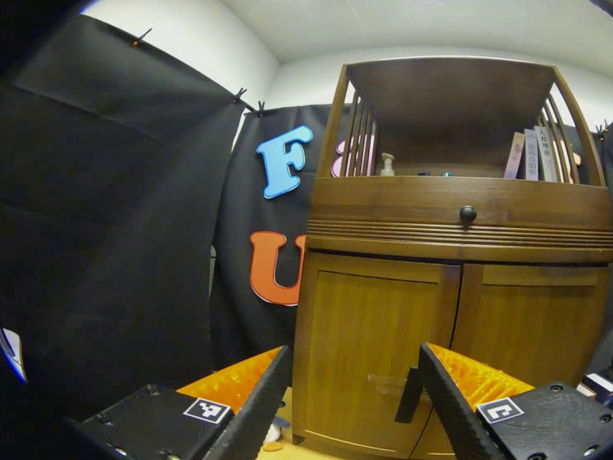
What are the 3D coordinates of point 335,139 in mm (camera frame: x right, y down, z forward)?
(53, -214, 507)

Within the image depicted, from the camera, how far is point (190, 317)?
0.793m

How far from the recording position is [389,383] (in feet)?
1.111

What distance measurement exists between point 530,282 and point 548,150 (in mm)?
434

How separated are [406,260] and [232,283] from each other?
2.304 feet

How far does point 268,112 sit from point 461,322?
1195mm

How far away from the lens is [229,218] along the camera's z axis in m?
0.953

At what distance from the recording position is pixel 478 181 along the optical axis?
0.325 metres

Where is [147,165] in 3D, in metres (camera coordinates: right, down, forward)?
(-0.560, -0.247, 0.751)

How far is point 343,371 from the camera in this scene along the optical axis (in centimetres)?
37.9

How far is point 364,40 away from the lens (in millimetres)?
1643

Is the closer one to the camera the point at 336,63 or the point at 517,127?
the point at 517,127

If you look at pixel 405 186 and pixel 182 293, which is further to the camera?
pixel 182 293

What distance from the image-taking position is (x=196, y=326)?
0.803m

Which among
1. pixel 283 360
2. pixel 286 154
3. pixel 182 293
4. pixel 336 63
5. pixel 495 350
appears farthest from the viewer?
pixel 336 63

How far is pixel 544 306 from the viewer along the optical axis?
0.790 ft

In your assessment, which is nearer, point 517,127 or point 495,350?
point 495,350

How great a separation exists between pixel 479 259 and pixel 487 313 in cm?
9.4

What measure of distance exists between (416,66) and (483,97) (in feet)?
0.696

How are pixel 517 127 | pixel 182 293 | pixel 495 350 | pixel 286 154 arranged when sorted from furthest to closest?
pixel 286 154 → pixel 182 293 → pixel 517 127 → pixel 495 350

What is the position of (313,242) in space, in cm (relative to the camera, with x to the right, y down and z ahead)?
(1.1, 2.4, 42.9)

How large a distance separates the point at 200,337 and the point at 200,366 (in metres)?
0.125

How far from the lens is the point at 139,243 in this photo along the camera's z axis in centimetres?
71.4
